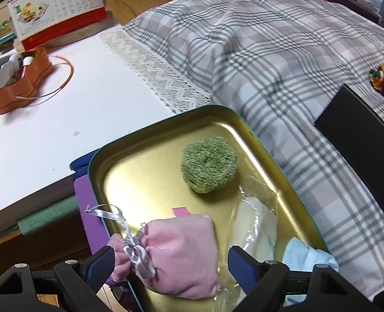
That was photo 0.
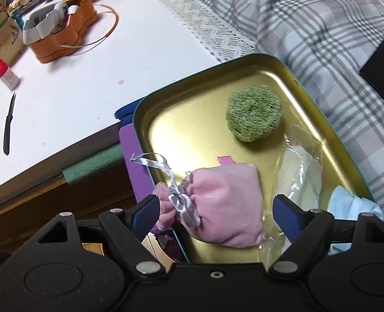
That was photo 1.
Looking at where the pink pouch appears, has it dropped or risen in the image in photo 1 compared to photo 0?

risen

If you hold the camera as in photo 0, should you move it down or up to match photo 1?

down

